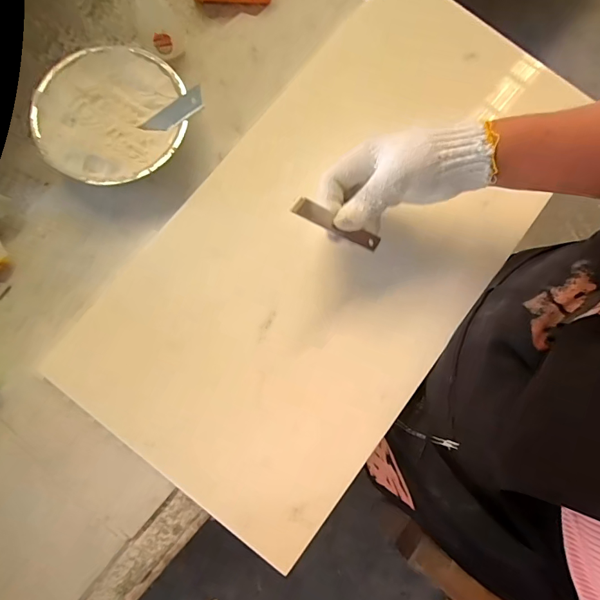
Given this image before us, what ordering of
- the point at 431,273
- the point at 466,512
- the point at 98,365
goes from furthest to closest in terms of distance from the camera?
the point at 431,273
the point at 98,365
the point at 466,512

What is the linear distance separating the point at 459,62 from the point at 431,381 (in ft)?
1.202

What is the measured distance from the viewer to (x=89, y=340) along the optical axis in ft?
1.241

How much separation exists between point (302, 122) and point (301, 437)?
0.325 meters

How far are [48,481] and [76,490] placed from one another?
28 millimetres

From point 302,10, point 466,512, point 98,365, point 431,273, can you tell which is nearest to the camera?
point 466,512

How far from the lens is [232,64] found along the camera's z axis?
0.442 metres

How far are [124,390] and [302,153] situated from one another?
0.296 metres

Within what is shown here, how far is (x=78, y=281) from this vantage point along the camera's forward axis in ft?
1.301

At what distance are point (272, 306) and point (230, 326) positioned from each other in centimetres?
4.7

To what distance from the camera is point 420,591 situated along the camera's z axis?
3.783ft

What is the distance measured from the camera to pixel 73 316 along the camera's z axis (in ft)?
1.270

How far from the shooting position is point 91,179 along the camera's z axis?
0.378 meters

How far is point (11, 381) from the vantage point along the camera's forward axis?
0.382 m

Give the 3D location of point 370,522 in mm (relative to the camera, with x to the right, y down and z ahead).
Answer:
(221, 699, 1233)

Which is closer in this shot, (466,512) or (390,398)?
(466,512)

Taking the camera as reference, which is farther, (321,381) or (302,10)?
(302,10)

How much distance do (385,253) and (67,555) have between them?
41.6 centimetres

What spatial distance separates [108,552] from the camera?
1.199ft

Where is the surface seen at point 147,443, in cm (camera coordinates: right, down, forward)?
(-14.0, 13.2, 36.0)

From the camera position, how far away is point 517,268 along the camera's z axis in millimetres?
363

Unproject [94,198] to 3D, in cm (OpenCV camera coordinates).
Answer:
(-21.5, -10.6, 41.0)
